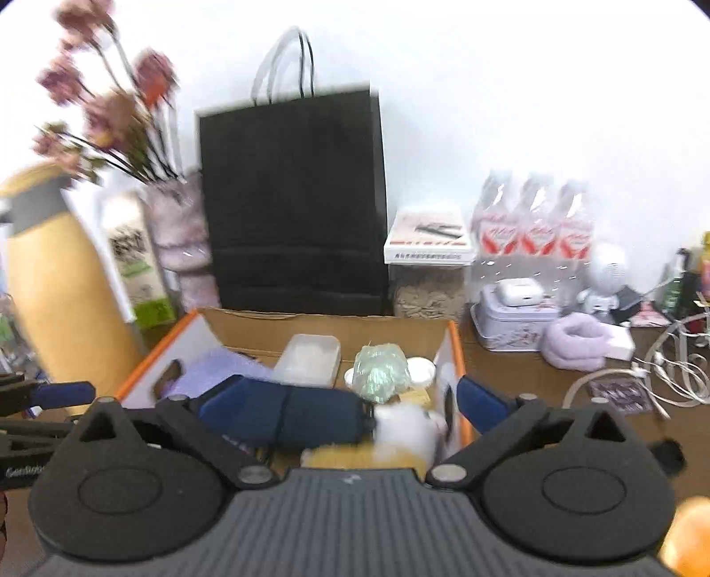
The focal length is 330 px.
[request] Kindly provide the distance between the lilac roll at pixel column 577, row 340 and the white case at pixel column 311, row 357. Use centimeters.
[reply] Roughly 32.4 cm.
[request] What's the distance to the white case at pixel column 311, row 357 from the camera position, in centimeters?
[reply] Looks like 36.3 cm.
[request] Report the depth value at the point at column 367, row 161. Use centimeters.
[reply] 35.1 cm or so.
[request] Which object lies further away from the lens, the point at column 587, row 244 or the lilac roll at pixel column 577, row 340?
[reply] That's the point at column 587, row 244.
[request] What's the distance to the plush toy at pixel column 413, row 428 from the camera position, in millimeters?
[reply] That's 258 mm.
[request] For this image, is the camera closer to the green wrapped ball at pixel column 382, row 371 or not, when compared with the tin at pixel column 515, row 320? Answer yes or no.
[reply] Yes.
